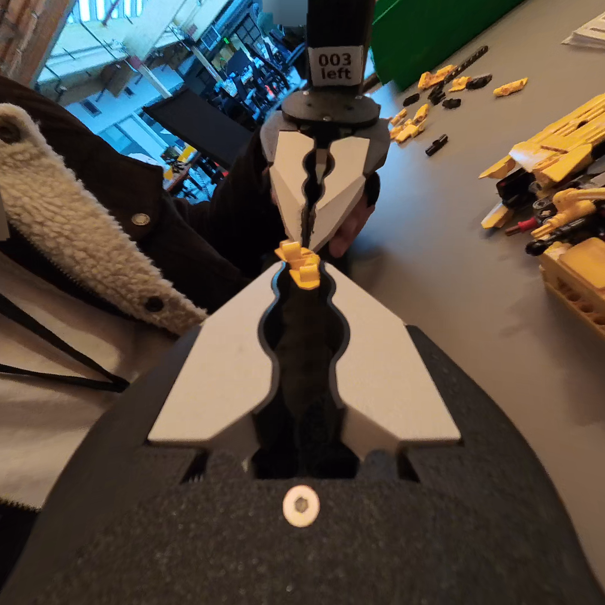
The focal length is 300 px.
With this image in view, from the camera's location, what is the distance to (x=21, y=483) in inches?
7.30

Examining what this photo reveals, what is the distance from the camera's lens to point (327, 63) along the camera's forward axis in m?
0.218

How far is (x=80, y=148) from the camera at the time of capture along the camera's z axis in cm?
26.9

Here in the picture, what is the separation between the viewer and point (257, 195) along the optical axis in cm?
34.4

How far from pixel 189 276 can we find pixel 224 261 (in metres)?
0.047

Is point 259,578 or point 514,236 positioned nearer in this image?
point 259,578

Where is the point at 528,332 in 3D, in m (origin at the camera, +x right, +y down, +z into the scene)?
(0.118, 0.015, 0.156)

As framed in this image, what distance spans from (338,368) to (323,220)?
0.358 ft

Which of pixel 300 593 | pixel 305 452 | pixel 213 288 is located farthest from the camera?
pixel 213 288

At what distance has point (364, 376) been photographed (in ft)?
0.256

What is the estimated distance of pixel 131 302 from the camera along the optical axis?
25.4 centimetres

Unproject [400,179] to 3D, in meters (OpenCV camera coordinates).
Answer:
(0.108, -0.136, 0.327)

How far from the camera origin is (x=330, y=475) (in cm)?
16.2

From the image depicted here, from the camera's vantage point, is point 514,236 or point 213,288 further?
point 213,288

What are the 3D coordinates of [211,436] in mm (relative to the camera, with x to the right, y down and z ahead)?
(-19, 28, 65)

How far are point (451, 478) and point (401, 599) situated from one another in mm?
23

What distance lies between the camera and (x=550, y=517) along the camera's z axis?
0.169 feet

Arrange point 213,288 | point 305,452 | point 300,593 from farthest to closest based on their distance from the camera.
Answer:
point 213,288
point 305,452
point 300,593

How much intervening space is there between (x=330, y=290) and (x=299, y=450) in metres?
0.112

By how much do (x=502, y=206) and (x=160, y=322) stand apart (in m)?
0.284

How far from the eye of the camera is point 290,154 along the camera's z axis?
193mm

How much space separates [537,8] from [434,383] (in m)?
0.530

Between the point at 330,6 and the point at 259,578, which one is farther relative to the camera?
the point at 330,6
